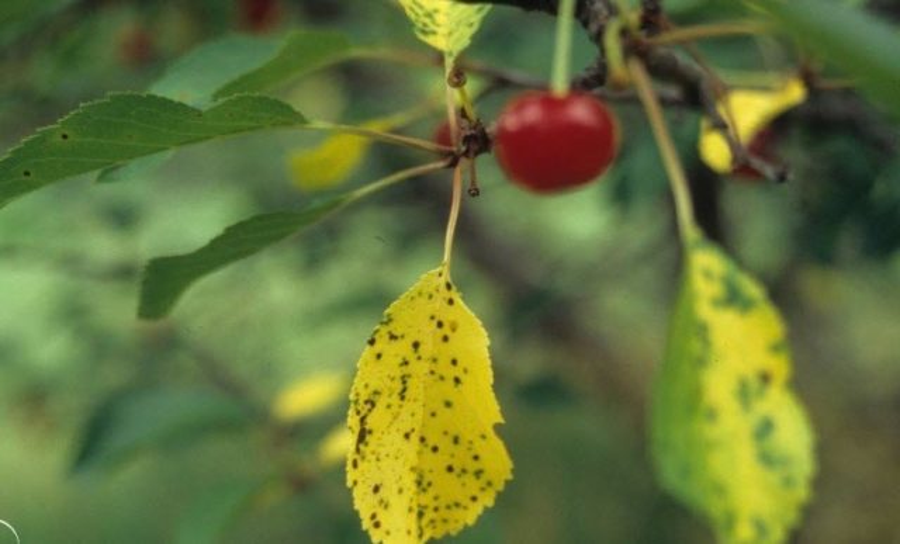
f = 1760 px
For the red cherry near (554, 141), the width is 1.8 centimetres.
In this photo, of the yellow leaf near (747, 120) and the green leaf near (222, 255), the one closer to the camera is the green leaf.
